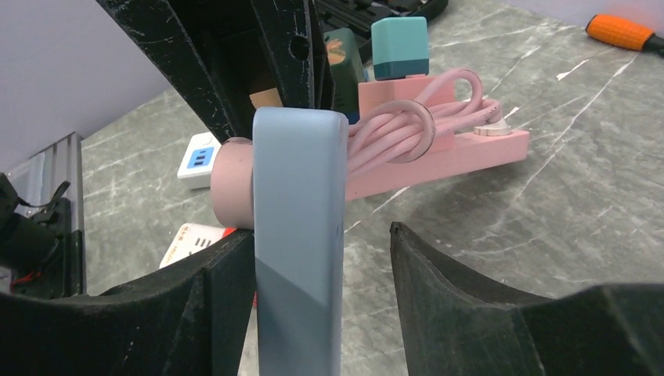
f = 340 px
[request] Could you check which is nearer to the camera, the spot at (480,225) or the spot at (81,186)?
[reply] the spot at (480,225)
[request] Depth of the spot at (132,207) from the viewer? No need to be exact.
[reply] around 480mm
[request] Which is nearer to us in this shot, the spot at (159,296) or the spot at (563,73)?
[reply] the spot at (159,296)
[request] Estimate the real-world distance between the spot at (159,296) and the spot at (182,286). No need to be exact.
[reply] around 9mm
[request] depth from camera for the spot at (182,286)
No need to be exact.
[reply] around 77mm
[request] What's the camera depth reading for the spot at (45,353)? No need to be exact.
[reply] around 44mm
